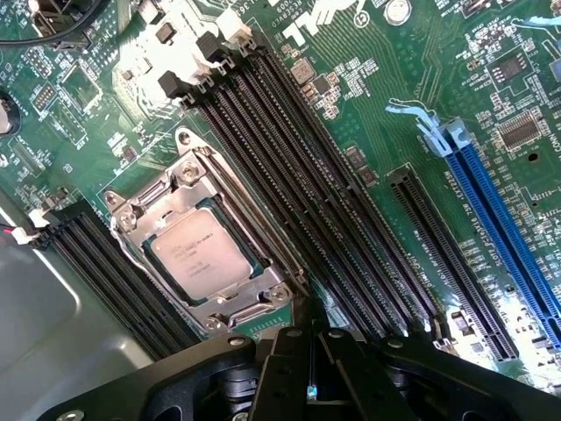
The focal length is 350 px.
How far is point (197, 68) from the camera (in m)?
0.117
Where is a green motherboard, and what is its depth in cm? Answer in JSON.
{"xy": [368, 79], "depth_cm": 12.2}
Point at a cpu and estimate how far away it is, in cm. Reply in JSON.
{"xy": [203, 253], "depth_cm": 16.3}
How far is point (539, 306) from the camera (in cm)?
12.7
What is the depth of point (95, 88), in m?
0.153
